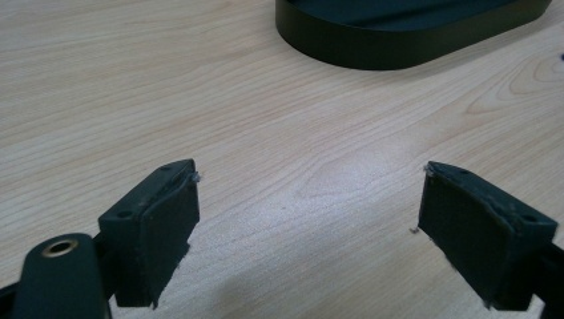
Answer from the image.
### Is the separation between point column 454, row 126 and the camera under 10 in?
yes

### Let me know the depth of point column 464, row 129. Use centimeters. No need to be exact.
18

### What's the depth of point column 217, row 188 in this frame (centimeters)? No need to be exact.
15

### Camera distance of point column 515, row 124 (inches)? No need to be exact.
7

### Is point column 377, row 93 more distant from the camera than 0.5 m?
no

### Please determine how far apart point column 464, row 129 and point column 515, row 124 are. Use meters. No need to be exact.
0.03

